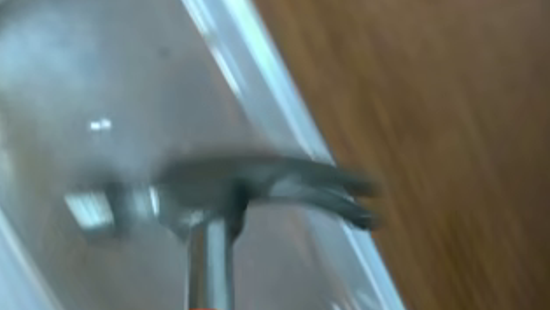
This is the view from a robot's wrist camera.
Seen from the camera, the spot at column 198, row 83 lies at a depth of 13.0 inches.
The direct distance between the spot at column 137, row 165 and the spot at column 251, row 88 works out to 3.2 inches.
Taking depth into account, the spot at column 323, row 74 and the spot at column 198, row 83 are 2.8 inches apart.
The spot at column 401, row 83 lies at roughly 13.7 inches from the camera.
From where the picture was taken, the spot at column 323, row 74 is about 13.4 inches away.
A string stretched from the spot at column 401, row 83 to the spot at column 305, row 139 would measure 2.5 inches.
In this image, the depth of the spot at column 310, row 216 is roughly 13.8 inches.
